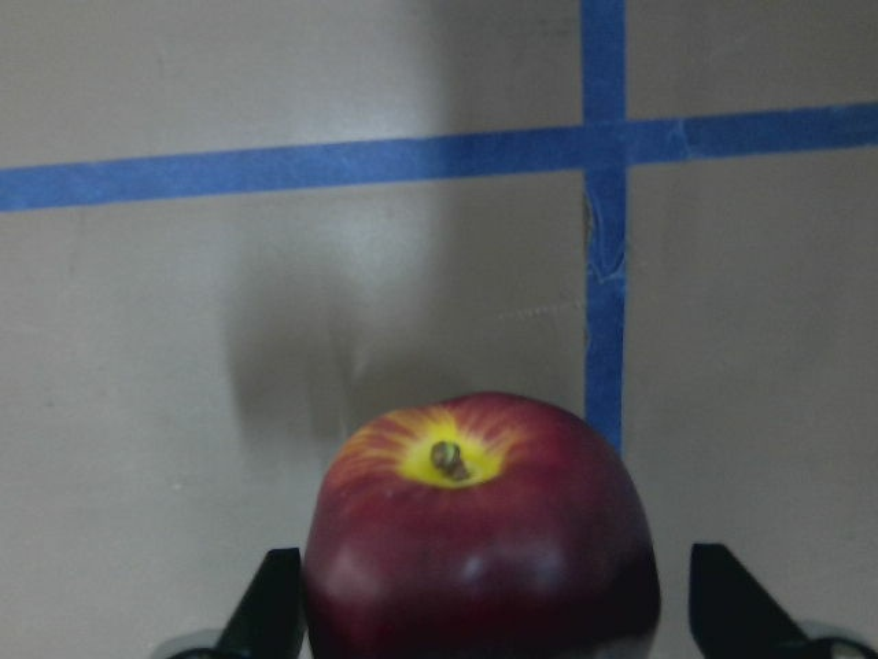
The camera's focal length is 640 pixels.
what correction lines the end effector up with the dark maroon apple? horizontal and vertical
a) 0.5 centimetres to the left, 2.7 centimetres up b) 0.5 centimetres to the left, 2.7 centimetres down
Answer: a) 0.5 centimetres to the left, 2.7 centimetres up
